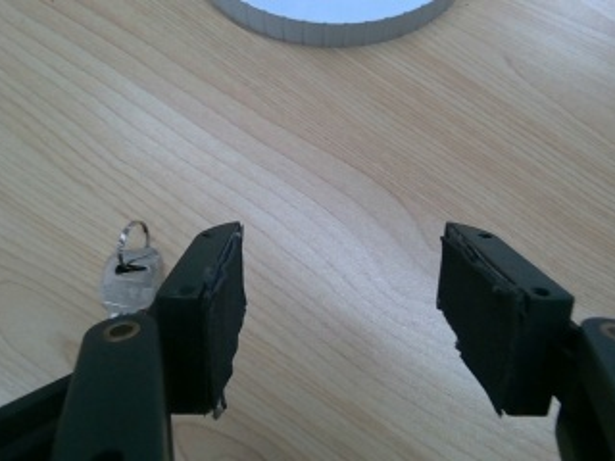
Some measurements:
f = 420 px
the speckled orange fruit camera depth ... no speckled orange fruit in this image
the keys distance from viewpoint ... 17 centimetres
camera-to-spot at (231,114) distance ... 20 centimetres
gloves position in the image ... not visible
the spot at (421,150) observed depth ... 20 centimetres
